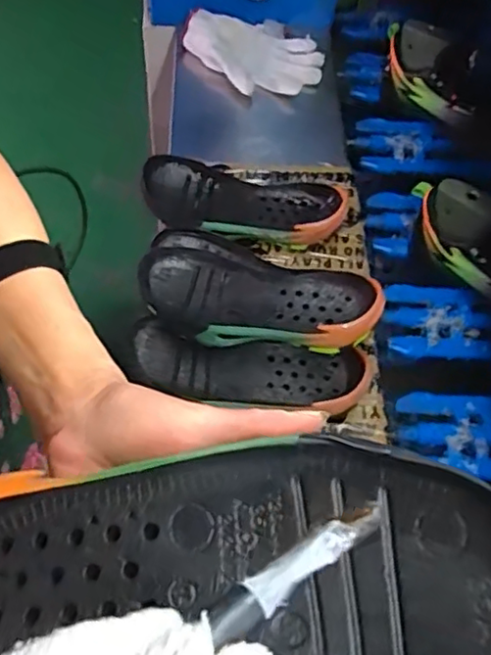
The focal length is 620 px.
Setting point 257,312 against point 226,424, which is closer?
point 226,424

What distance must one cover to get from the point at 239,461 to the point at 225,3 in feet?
2.64

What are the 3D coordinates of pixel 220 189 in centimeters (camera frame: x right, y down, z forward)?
(-3.1, -16.9, 75.0)

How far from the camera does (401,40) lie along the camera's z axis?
832 mm

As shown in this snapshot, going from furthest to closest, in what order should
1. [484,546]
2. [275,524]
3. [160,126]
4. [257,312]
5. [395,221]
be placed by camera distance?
1. [160,126]
2. [395,221]
3. [257,312]
4. [275,524]
5. [484,546]

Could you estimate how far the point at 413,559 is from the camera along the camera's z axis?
9.85 inches

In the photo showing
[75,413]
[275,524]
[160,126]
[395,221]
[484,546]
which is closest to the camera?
[484,546]

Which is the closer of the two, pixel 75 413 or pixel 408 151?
pixel 75 413

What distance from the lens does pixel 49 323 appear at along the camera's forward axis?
333 millimetres

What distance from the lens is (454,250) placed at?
0.73 m

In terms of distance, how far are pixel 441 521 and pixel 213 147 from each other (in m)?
0.82

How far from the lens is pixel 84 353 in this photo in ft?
1.09

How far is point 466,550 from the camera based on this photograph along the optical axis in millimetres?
243

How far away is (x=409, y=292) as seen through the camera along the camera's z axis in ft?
2.52

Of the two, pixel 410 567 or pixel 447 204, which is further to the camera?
pixel 447 204

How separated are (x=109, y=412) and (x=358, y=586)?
0.13 metres

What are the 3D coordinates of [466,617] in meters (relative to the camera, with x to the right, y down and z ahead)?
(0.078, 0.102, 0.235)

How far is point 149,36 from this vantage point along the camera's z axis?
3.028 ft

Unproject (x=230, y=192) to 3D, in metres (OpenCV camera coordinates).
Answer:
(-0.018, -0.165, 0.750)

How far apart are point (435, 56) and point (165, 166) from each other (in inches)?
15.17

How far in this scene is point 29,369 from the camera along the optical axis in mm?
331

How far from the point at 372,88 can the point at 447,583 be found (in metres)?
0.81

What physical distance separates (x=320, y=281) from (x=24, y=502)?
16.70 inches
